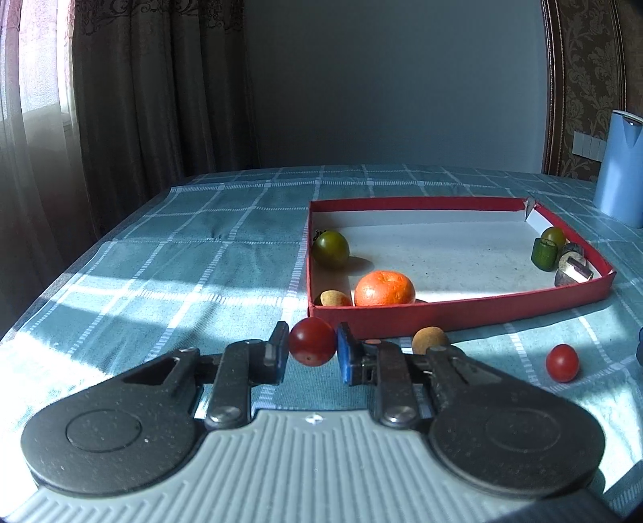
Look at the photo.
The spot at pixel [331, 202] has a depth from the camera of 35 cm.
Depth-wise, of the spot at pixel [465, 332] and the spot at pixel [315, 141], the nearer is the spot at pixel [465, 332].
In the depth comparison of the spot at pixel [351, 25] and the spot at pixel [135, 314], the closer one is the spot at pixel [135, 314].
